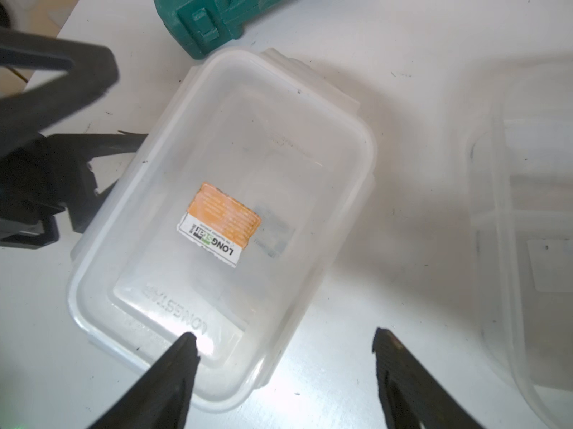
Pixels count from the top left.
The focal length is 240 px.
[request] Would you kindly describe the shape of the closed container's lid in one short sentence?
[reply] The lid is a rectangle with rounded corners.
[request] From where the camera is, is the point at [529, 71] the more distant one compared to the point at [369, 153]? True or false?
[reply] true
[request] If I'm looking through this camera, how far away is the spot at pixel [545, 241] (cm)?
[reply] 18.6 cm
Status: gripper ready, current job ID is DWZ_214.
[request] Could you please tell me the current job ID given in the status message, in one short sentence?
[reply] The current job ID is DWZ_214.
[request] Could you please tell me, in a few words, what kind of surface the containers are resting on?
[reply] A plain white surface.
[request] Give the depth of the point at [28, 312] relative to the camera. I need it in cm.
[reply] 25.5 cm
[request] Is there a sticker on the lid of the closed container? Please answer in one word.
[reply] Yes
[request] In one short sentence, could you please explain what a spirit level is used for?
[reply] A spirit level is used to check whether a surface is perfectly horizontal or vertical.
